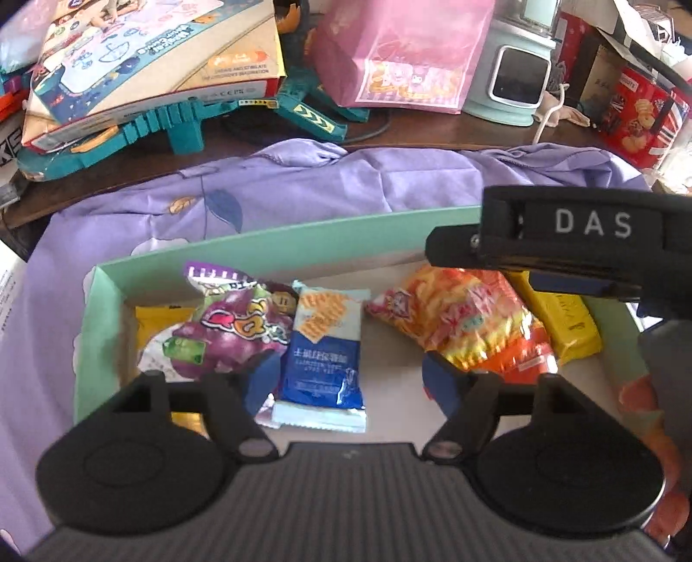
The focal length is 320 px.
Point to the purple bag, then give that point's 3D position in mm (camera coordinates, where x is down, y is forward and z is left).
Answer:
[234, 333], at (32, 174, 66)

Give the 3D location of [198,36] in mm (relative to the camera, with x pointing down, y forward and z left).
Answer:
(-257, 243, 160)

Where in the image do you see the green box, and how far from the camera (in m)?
(104, 311), 0.171 m

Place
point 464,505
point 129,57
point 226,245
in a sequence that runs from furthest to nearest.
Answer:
point 129,57 → point 226,245 → point 464,505

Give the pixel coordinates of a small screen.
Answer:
(517, 78)

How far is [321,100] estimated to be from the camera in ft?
1.195

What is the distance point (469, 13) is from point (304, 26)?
24.0 cm

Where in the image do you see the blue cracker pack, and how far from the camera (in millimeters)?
(322, 346), 194 millimeters

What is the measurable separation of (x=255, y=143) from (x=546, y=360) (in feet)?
1.130

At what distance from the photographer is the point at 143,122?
0.269 m

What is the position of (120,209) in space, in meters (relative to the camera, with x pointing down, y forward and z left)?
(-0.070, 0.266, 0.235)

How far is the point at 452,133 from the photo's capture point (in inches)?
15.93

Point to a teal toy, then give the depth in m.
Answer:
(182,126), 0.299 m

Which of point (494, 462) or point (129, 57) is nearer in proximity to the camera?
point (494, 462)

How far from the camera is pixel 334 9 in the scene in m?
0.306

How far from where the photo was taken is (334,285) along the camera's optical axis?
0.792 feet

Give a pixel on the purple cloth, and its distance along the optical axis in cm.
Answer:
(346, 186), 30.7 cm

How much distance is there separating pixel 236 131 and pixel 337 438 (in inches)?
13.39

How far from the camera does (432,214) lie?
22.3 centimetres

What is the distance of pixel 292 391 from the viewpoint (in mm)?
177

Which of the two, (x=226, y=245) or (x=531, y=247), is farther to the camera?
(x=226, y=245)

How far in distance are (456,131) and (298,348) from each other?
383mm

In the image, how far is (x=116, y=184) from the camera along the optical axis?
296 millimetres
